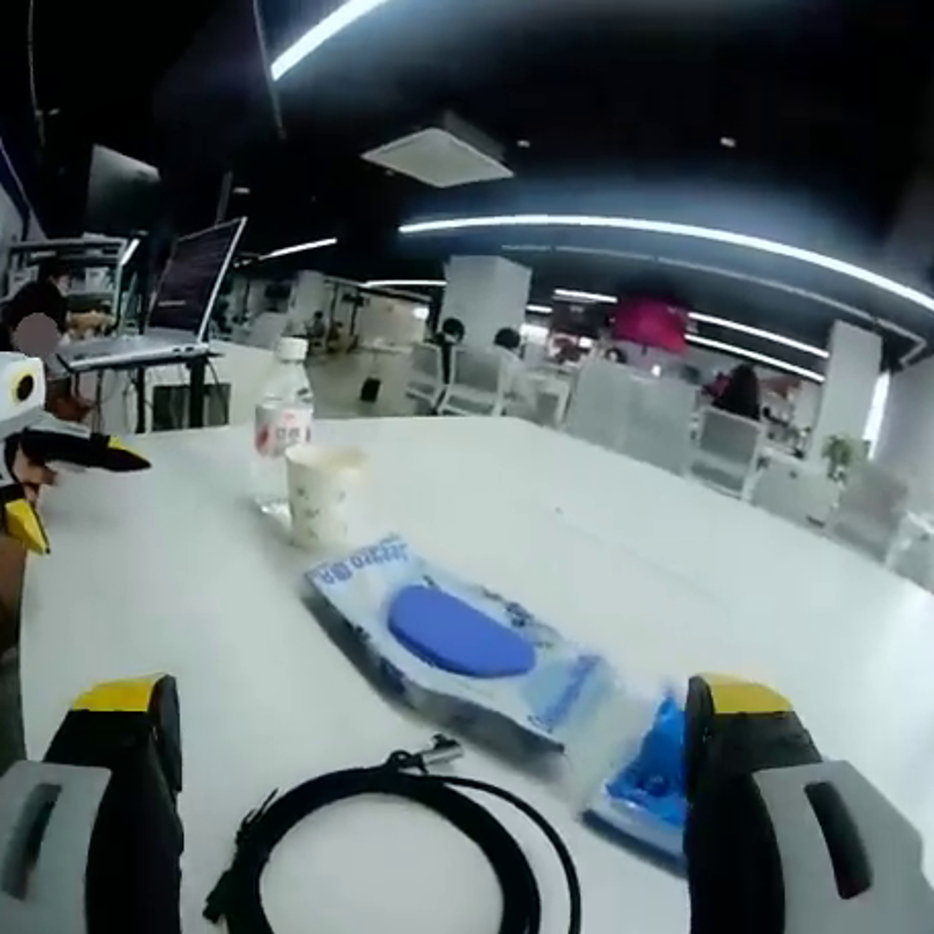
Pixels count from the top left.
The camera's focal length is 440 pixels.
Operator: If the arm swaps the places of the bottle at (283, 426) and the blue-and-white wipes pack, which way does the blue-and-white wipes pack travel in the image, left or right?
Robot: left
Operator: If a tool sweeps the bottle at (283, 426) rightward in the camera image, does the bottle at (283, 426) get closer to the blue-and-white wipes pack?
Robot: yes
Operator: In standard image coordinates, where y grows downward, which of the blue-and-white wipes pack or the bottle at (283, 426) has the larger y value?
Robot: the blue-and-white wipes pack
